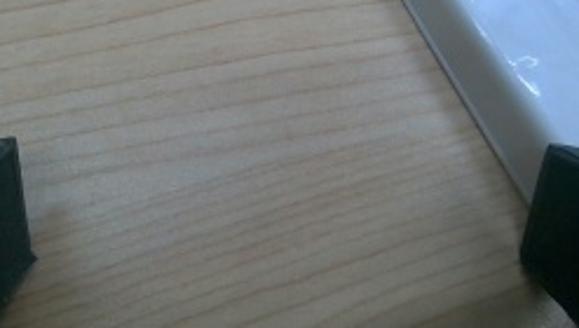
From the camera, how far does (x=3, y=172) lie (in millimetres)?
73

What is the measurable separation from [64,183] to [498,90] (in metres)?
0.09

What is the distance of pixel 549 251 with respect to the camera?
0.09 m

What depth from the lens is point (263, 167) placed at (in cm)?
10.6

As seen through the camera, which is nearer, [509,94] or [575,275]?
[575,275]

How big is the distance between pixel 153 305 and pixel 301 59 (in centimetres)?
6.2

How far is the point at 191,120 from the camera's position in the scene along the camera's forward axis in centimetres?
10.8

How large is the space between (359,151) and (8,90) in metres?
0.08

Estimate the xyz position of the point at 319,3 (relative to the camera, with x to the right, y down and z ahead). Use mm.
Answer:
(7, -39, 123)

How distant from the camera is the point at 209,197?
0.334ft

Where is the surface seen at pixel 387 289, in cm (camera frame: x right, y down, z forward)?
(1.8, 2.3, 9.9)

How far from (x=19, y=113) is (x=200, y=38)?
43 millimetres

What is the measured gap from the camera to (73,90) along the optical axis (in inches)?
4.21

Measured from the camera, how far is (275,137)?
0.356ft

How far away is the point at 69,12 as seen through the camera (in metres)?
0.11

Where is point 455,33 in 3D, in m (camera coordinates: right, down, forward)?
(0.037, -0.030, 0.120)

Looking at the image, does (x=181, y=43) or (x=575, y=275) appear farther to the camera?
(x=181, y=43)

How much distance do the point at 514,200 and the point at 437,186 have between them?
16mm

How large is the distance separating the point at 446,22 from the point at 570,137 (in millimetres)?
36

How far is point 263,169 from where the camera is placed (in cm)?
10.6

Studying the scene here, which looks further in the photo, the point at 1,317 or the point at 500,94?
the point at 500,94
